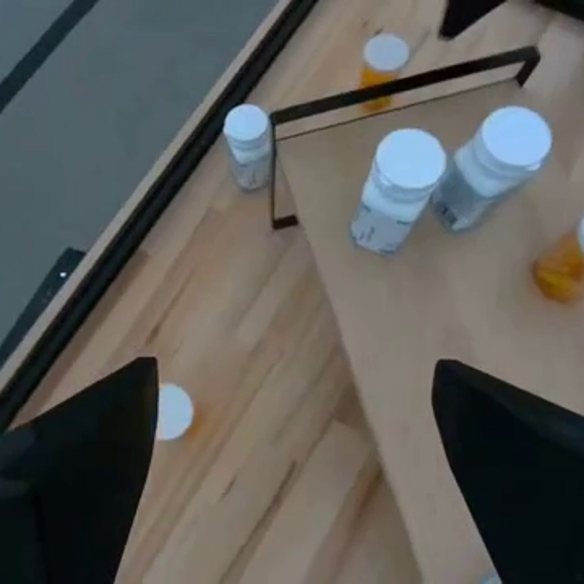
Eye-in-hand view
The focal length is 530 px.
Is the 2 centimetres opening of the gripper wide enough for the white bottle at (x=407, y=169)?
no
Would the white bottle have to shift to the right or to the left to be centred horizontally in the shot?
left
